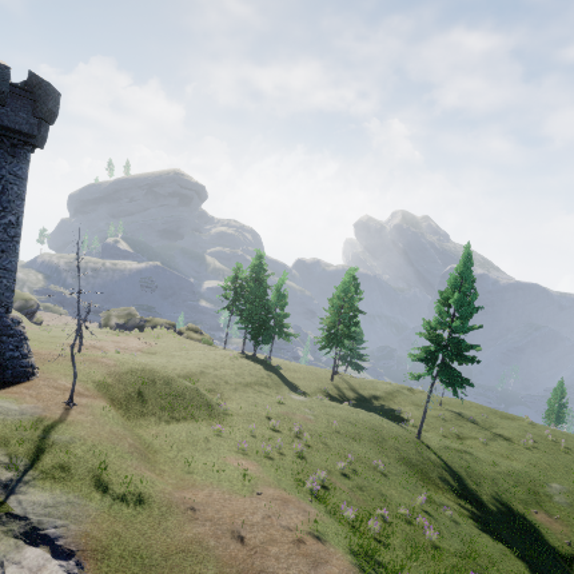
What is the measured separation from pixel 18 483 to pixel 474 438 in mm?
38538

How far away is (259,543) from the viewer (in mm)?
13738

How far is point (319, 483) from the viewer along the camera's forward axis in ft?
70.1

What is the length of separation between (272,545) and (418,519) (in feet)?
35.2

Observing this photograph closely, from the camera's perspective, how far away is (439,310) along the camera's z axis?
33186 mm

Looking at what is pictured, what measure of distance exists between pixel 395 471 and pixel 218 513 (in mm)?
15585

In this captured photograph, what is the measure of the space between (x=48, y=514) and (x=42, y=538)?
3.14 feet

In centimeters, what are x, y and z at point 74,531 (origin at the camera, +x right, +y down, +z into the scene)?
(-639, 736, 1199)

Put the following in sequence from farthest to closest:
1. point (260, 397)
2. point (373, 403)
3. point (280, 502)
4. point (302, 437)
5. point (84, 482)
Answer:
point (373, 403)
point (260, 397)
point (302, 437)
point (280, 502)
point (84, 482)

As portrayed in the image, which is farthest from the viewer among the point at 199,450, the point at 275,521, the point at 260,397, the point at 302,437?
the point at 260,397

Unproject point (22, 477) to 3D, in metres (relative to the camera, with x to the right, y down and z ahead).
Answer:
(-9.06, 6.52, 13.48)

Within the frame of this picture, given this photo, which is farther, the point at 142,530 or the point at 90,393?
the point at 90,393

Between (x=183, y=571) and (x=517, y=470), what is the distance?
100 ft

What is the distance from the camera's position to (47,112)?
20970 mm

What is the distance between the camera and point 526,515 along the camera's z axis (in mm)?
27718

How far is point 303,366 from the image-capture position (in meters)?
56.7

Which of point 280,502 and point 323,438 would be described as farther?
point 323,438

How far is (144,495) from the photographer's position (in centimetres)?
1448

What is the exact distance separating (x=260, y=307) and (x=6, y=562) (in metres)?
40.5

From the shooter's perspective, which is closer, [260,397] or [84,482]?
[84,482]

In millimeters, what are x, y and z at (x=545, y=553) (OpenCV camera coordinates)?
(13890, 14606, 24926)

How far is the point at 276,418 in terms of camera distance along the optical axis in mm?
27491

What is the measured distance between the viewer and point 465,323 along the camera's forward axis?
32.0 m
